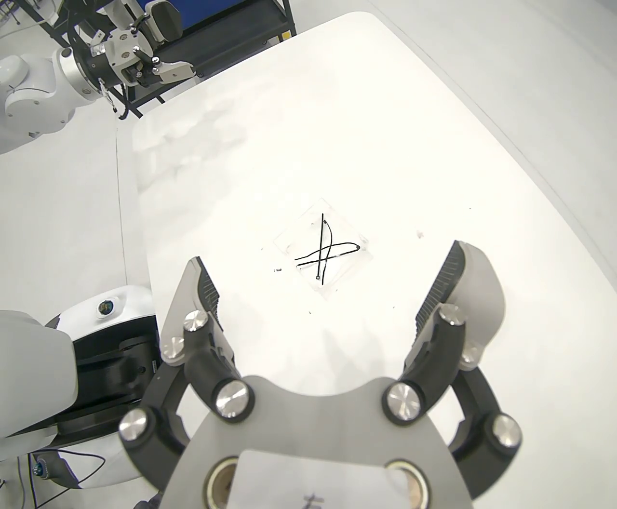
**Question:** Find the real distance, not the image one, between the spot at pixel [308, 226] and the spot at pixel [69, 235].
**Answer:** roughly 1847 millimetres

**Question:** Does the camera see the spot at pixel [476, 317] at a greater distance than the spot at pixel [153, 361]?
**Answer:** no

**Question:** Give the depth of the spot at pixel [255, 334] relative to the camera.
**Answer:** roughly 314 millimetres

**Question:** Is the spot at pixel [69, 235] nearer the camera than the spot at pixel [308, 226] is?
**Answer:** no

**Question:** From the camera, how far is the spot at pixel [488, 36]?
**Answer:** roughly 1282 millimetres

**Question:** Find the real distance, not the image one, between the spot at pixel [476, 317] and the spot at pixel [488, 36].
**Answer:** roughly 2003 millimetres

**Question:** Tell me how far it is between the spot at pixel [491, 65] and the spot at pixel [153, 361].
**Answer:** roughly 2146 millimetres

